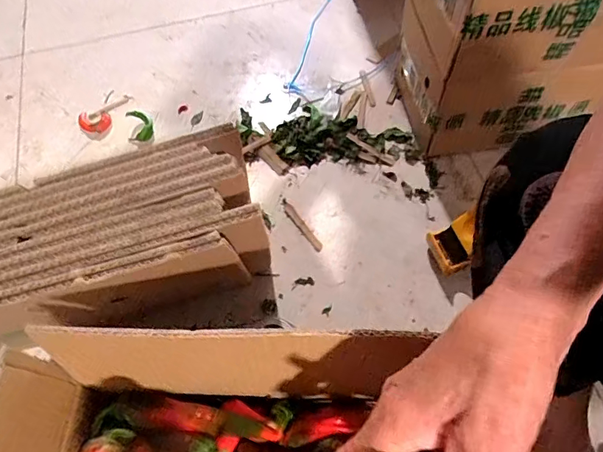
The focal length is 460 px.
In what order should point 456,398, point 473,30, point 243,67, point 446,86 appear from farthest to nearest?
point 243,67
point 446,86
point 473,30
point 456,398

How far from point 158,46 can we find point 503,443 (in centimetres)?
93.3

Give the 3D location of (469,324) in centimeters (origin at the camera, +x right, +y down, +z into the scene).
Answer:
(7.5, 4.4, 20.7)

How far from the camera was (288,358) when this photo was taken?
0.304 meters

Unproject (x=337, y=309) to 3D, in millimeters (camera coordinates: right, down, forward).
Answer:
(53, 122, 677)

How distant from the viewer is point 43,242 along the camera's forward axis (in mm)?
344

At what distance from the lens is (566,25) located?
55.0 cm

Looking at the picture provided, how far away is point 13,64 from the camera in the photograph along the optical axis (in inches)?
36.02

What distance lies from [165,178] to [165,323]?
0.353 m

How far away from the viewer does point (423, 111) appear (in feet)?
2.366

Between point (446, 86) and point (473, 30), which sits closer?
point (473, 30)

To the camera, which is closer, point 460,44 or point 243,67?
point 460,44

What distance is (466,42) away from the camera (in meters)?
0.555

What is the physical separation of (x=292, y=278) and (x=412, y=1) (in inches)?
17.34

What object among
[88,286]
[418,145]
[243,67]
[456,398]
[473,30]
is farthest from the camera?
[243,67]

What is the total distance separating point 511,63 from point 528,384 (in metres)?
0.527

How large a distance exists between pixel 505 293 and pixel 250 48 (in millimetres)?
790

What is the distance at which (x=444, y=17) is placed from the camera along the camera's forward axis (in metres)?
0.557

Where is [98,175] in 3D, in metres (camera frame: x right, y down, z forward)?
(-0.162, -0.041, 0.371)

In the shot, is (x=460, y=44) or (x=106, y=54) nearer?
(x=460, y=44)

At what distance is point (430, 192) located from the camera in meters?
0.745

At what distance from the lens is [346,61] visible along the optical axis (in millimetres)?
861

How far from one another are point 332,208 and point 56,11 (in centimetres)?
75.4
